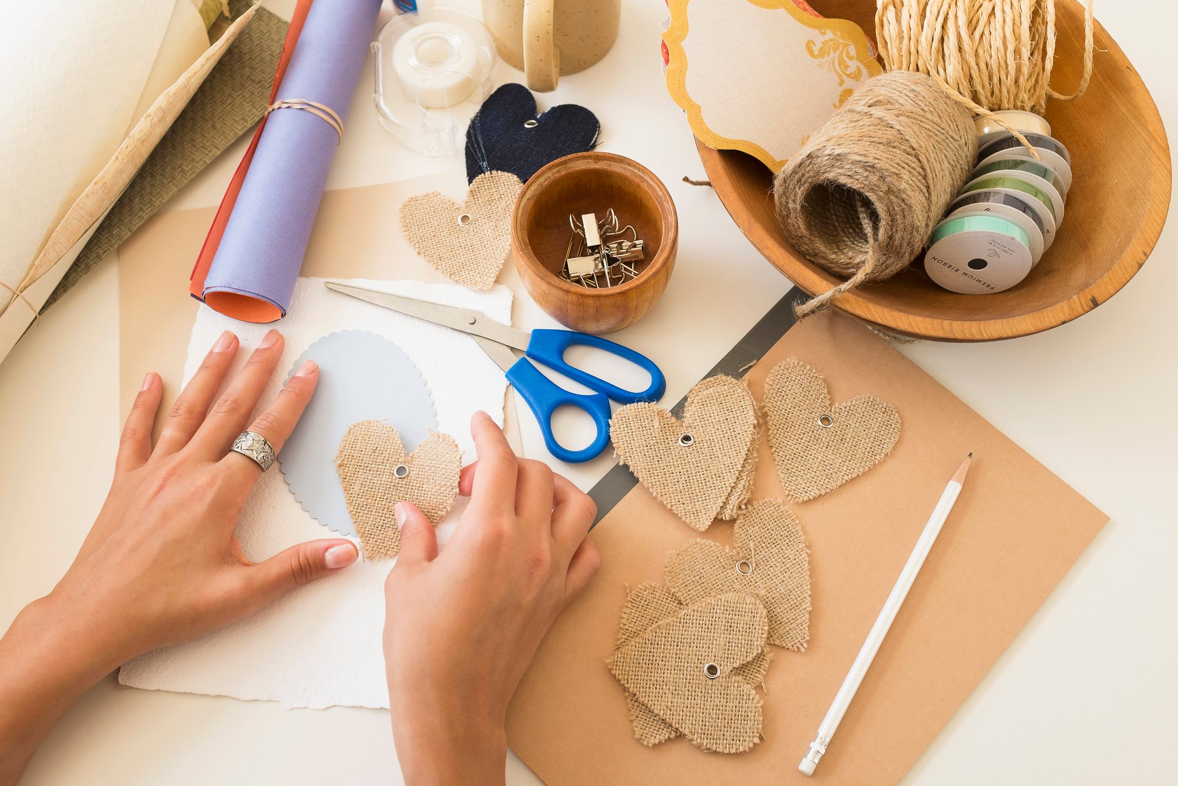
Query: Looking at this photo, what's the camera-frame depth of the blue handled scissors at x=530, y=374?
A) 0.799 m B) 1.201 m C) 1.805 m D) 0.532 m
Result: D)
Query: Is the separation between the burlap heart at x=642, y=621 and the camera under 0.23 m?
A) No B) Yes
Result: A)
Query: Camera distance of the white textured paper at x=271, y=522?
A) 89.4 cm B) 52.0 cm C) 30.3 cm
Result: B)
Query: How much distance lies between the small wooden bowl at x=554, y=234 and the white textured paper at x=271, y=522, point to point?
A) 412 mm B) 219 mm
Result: B)
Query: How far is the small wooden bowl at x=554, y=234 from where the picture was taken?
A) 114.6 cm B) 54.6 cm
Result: B)
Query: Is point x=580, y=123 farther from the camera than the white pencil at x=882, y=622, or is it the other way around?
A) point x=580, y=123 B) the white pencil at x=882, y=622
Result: A)
